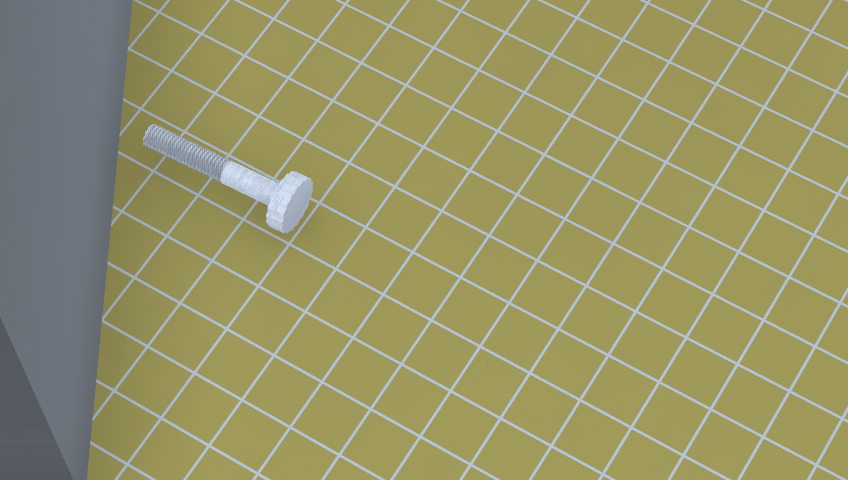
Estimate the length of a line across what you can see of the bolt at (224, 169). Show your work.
Physical span ≈ 5.8 cm
Edges: (146, 130), (305, 210)
Span in pixels = √((305 - 146)² + (210 - 130)²) = 178 px
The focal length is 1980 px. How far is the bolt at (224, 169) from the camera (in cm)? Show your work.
Distance = focal length × physical span / span in pixels = 1980 × 5.8 / 178 = 64.5 cm
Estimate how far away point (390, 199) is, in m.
0.636
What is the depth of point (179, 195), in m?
0.638
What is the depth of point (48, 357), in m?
0.536
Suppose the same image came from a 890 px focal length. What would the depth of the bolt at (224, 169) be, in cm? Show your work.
Distance = focal length × physical span / span in pixels = 890 × 5.8 / 178 = 29.0 cm
